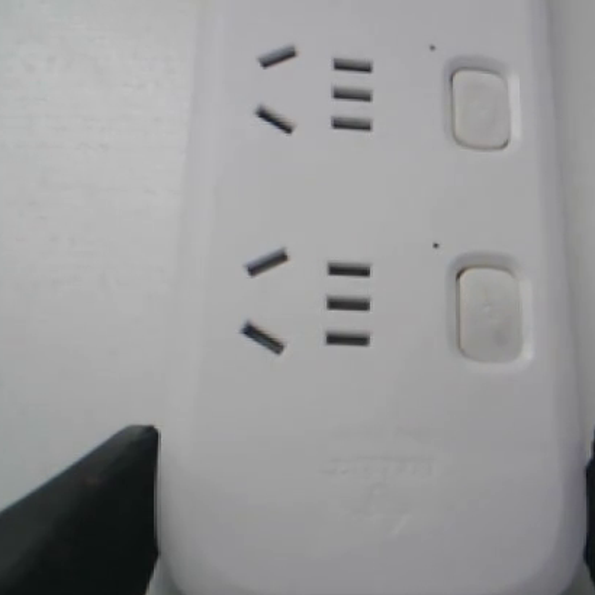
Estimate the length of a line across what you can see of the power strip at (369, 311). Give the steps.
Physical span ≈ 6.7 cm
Endpoints: (186, 311), (569, 311)
Apparent span = 569 - 186 = 383 px
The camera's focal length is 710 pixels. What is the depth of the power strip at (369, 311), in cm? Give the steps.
Depth = focal length * physical span / apparent span = 710 * 6.7 / 383 = 12.4 cm
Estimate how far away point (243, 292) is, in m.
0.117
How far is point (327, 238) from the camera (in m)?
0.124
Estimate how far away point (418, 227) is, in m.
0.127
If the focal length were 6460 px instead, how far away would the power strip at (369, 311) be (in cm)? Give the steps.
Depth = focal length * physical span / apparent span = 6460 * 6.7 / 383 = 113.0 cm
